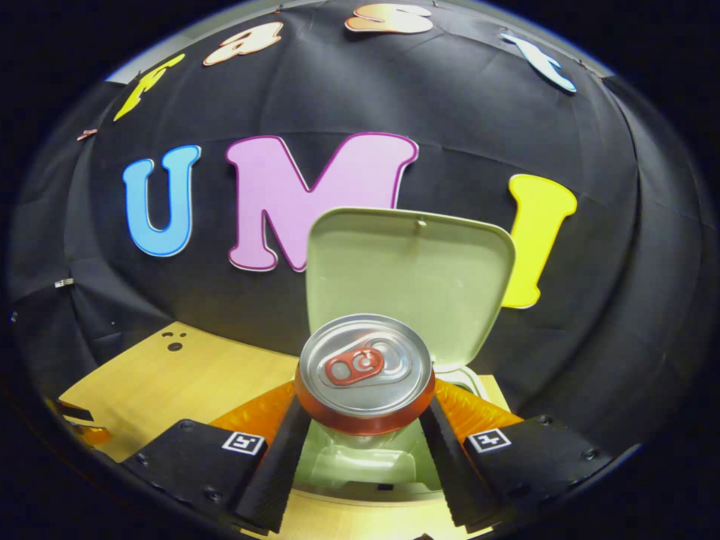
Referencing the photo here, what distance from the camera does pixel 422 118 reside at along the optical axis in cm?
31.1

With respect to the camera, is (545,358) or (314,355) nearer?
(314,355)

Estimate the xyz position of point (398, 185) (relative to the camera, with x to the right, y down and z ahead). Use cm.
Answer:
(6.2, -15.4, 36.2)

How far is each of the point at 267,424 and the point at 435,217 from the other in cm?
18.7

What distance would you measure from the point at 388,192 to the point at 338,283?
0.225 metres

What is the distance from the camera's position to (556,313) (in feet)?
1.316

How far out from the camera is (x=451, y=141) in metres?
0.319

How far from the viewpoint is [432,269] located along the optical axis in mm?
201

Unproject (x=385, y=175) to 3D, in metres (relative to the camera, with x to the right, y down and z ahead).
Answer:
(0.041, -0.171, 0.358)

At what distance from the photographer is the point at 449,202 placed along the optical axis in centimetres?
36.1

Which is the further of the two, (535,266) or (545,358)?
(545,358)

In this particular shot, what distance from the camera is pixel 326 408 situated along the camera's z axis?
0.256 feet

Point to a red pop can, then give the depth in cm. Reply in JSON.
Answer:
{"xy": [365, 367], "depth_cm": 9.1}

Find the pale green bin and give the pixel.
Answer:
(369, 465)

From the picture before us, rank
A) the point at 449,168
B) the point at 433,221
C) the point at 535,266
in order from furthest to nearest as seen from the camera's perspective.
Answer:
the point at 535,266
the point at 449,168
the point at 433,221

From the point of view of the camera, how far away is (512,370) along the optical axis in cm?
48.8

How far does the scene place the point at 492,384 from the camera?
0.517 metres

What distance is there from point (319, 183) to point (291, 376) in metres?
0.523

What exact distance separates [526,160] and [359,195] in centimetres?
31.1
